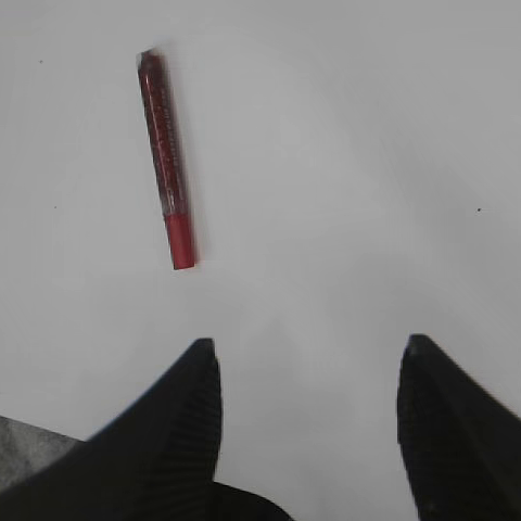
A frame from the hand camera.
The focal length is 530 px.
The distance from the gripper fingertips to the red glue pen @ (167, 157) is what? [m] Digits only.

0.219

